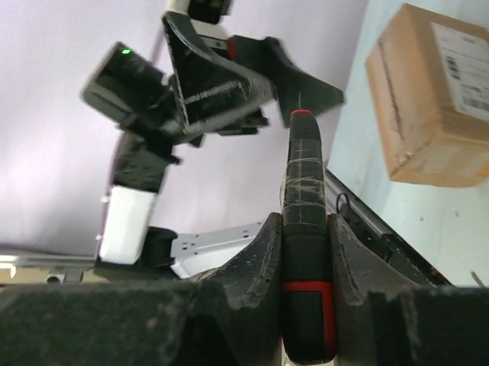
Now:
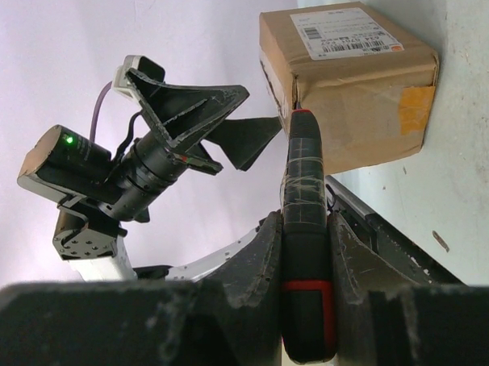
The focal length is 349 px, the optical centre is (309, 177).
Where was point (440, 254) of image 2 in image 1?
hidden
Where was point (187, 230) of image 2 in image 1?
[180, 190]
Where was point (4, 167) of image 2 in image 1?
[10, 65]
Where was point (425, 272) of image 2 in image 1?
hidden
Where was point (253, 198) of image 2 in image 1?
[253, 178]
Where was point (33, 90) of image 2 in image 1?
out of view
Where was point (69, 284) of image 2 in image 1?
on the gripper
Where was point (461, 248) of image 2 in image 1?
out of view
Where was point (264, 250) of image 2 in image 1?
on the gripper
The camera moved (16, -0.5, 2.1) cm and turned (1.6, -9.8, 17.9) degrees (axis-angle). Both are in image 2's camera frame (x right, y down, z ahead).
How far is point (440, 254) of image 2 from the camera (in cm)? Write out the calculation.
Match in image 1: hidden, so can't triangulate
Estimated depth ≈ 33.2 cm
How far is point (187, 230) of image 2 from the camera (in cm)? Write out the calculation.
Match in image 1: (180, 190)
Lens distortion: small
Without the rotation = (180, 190) rotated by (-1.6, 9.8, -17.9) degrees = (254, 227)
Shift in x = 254 − 187 = 67 px
Pixels from centre = 254 − 309 = -55 px
Depth = (focal length × move right − pixels from centre × move ahead) / shift = (349 × 16 − (-55) × 2.1) / 67 = (5584 − (-115.5)) / 67 = 5699.5 / 67 = 85.1 cm
